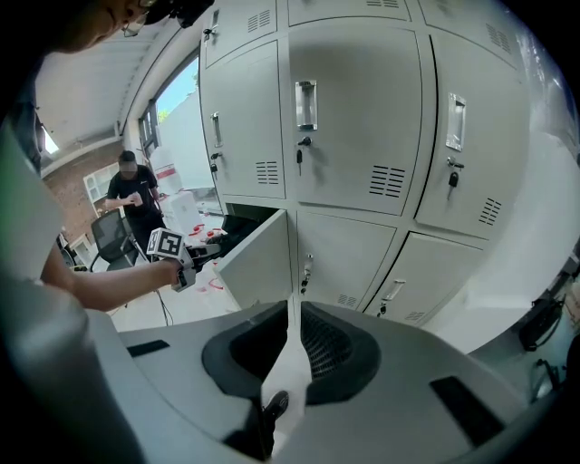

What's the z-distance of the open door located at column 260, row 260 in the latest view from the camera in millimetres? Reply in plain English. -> Around 318 mm.
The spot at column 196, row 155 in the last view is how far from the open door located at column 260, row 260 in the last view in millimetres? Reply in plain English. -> About 2032 mm, straight-line.
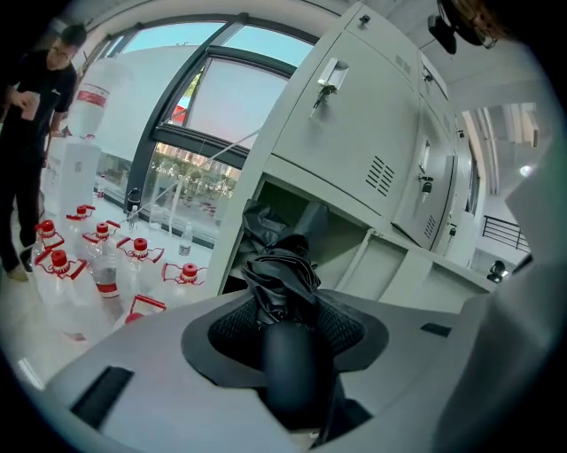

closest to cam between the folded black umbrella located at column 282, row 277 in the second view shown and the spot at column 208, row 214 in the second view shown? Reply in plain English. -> It looks like the folded black umbrella located at column 282, row 277 in the second view shown is nearer.
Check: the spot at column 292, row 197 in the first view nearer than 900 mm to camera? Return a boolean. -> true
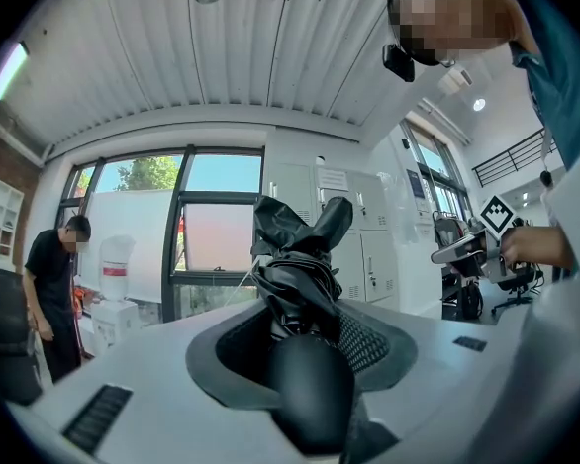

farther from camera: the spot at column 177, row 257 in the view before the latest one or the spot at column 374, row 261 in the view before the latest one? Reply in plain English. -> The spot at column 177, row 257 in the view before the latest one, I'd say.
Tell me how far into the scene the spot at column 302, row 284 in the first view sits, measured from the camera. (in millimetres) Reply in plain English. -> The spot at column 302, row 284 in the first view sits about 513 mm away.
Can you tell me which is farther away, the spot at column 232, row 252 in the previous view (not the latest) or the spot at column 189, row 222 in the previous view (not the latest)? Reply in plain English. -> That's the spot at column 189, row 222 in the previous view (not the latest).
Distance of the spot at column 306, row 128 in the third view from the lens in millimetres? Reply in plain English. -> About 1635 mm.
